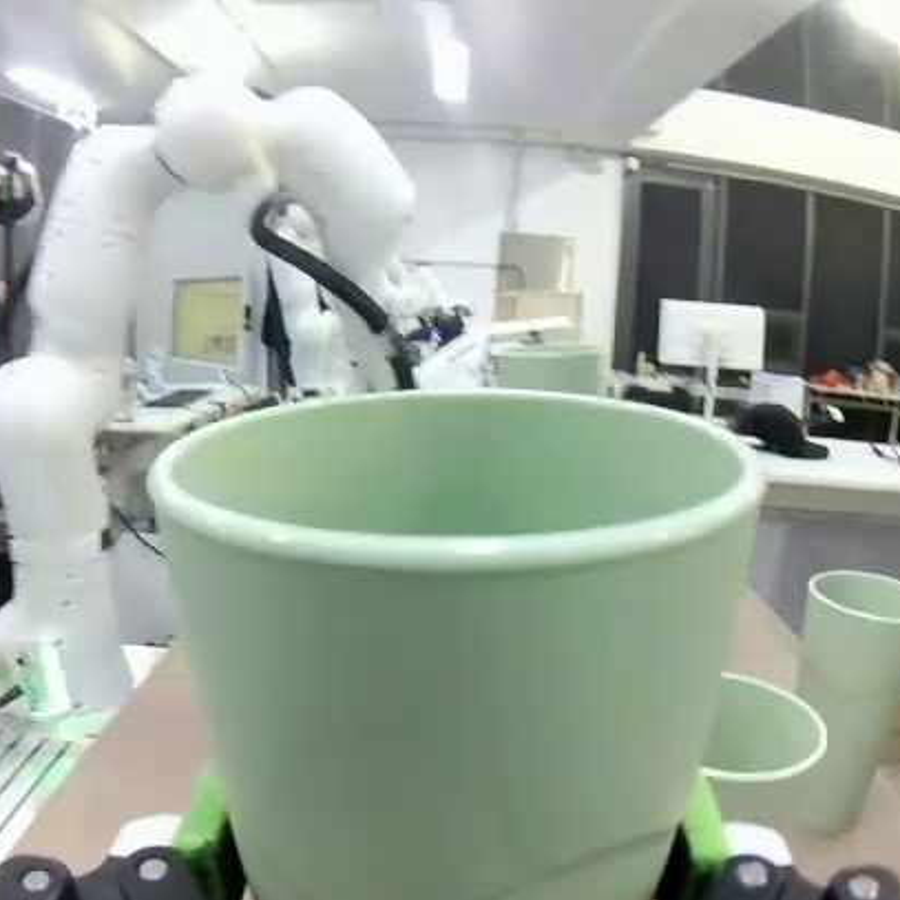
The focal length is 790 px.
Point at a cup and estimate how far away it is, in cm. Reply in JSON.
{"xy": [458, 653], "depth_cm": 6.6}
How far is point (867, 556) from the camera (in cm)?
394.9
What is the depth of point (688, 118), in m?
4.559
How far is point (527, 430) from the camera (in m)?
0.125
